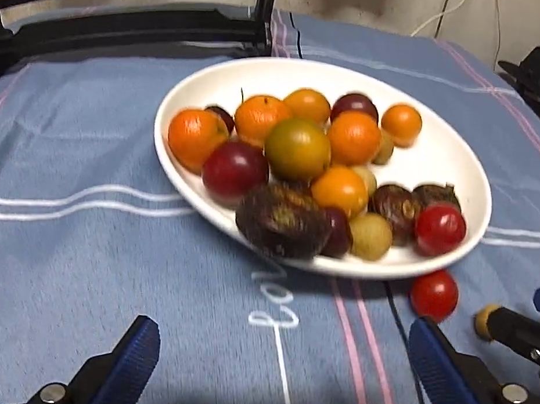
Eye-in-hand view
Question: Which way, left or right in the camera view, would the red tomato @ <434, 294> need to slide to close the horizontal gap with the dark brown wrinkled fruit @ <276, 218>?
Answer: Left.

Question: Suppose this picture is shown in a mirrored, selfie-style preview. Does the dark brown wrinkled fruit @ <276, 218> appear on the left or right side of the red tomato @ <434, 294>?
Answer: Right.

Question: Taking image rows numbered from the top, is the row of the red tomato @ <434, 294> minus the row of the dark brown wrinkled fruit @ <276, 218> negative or positive?
Answer: Positive.

